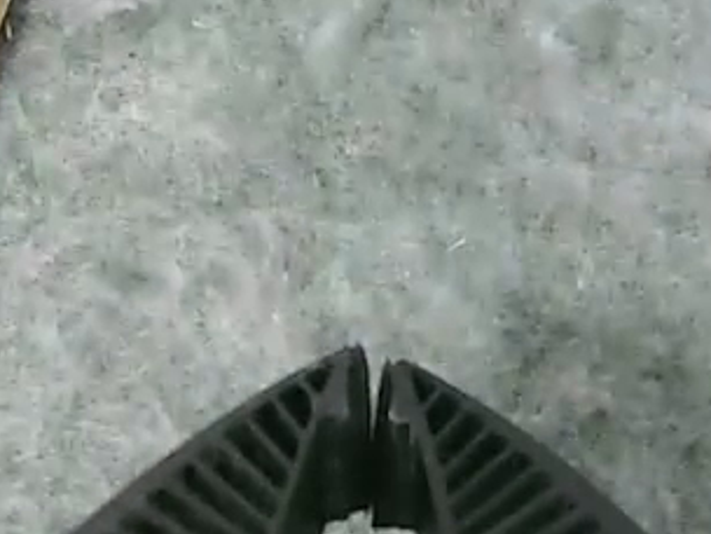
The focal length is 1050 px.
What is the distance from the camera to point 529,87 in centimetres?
16.6

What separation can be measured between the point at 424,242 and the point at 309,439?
2.20 inches

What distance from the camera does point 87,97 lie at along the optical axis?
0.586 ft

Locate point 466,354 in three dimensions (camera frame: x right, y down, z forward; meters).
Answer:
(0.017, 0.013, 0.157)

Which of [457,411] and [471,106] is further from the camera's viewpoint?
[471,106]

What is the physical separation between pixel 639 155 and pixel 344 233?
0.047 metres

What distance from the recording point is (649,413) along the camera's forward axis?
0.150 metres

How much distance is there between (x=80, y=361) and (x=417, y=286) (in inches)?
2.08

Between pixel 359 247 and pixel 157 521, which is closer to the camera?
pixel 157 521

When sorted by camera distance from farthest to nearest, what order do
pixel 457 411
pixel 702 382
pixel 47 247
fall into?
pixel 47 247 → pixel 702 382 → pixel 457 411

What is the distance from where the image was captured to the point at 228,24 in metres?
0.177

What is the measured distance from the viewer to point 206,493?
105 millimetres

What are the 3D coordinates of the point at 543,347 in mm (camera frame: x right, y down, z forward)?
(28, 12, 155)

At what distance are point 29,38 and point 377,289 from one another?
2.95 inches

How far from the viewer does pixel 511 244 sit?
0.524 feet

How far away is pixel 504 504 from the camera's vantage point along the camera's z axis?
0.337 feet

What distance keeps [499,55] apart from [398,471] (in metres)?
0.077

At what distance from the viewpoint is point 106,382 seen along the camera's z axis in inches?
6.51

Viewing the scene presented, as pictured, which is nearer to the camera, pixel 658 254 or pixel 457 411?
pixel 457 411

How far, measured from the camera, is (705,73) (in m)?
0.162

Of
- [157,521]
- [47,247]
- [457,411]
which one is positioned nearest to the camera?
[157,521]

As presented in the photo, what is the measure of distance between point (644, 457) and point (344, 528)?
0.044 m

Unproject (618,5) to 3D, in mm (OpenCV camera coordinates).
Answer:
(43, -42, 167)
